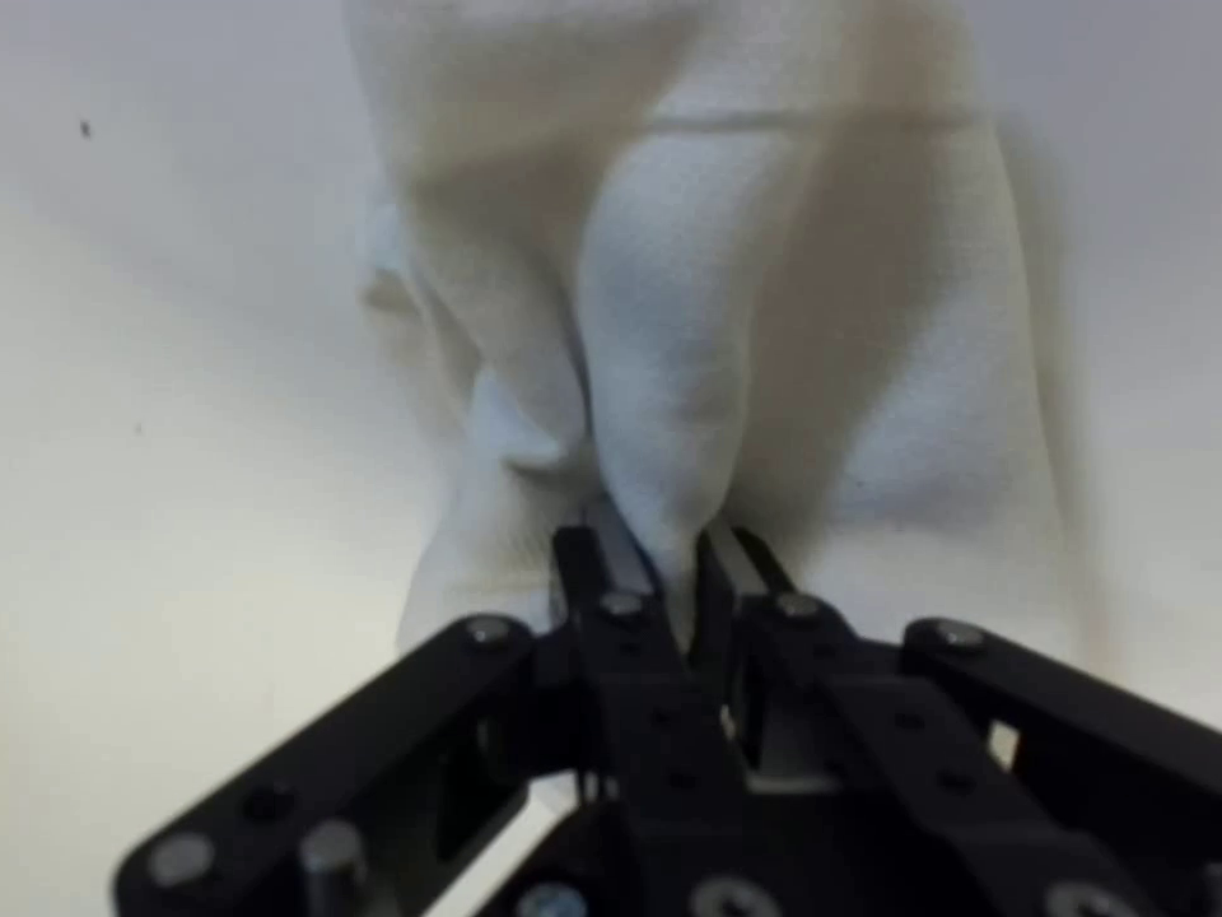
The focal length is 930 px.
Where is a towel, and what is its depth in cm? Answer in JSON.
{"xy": [695, 297], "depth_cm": 14.7}
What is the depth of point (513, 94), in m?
0.149
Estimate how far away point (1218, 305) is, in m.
0.159
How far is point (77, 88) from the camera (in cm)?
17.7
